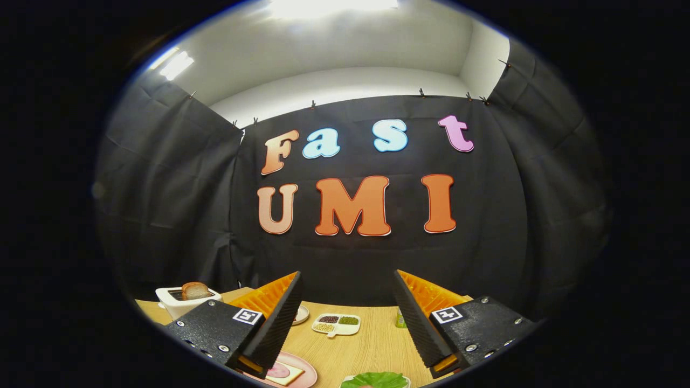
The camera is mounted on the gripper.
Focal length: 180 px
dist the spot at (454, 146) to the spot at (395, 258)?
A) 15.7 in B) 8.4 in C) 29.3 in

C

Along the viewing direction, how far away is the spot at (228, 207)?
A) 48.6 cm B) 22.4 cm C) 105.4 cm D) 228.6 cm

C

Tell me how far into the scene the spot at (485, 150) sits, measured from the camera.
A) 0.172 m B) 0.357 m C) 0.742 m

C

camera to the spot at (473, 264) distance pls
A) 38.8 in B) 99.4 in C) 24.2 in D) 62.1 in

C

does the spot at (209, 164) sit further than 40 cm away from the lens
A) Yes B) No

A

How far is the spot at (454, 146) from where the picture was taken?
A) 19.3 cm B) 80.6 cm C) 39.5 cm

B

